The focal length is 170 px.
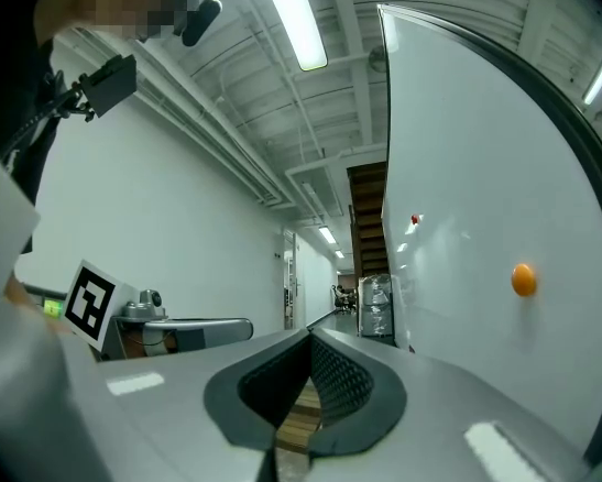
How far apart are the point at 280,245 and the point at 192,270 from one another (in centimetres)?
162.7

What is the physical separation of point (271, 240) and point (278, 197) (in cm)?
69.0

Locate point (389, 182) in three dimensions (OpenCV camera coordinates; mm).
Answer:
(384, -264, 659)

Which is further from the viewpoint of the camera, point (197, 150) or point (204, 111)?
point (197, 150)

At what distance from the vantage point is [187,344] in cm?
12.1

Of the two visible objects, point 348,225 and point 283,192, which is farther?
point 348,225

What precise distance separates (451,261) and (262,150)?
2091mm

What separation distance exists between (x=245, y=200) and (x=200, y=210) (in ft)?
2.445

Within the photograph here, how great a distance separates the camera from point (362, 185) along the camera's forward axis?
85.25 inches

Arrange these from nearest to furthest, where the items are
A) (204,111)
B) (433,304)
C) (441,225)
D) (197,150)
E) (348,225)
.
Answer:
(441,225) → (433,304) → (204,111) → (197,150) → (348,225)

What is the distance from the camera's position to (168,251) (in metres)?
1.179

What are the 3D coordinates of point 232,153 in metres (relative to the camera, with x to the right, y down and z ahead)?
(-0.703, -0.898, 1.554)

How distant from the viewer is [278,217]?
115.67 inches

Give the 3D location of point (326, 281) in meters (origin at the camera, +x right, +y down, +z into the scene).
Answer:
(0.637, 1.016, 4.085)

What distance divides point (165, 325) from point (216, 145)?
199.7cm

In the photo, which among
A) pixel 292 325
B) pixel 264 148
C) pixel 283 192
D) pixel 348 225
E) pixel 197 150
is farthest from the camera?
pixel 348 225

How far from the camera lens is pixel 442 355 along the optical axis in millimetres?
250

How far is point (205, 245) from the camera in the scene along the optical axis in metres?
1.522

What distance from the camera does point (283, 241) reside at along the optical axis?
297.2 cm

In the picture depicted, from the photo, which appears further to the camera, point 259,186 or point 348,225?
point 348,225

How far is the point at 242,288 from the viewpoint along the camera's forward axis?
188.7 cm

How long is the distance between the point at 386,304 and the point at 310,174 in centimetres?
210.6

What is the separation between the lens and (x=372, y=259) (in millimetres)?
2971
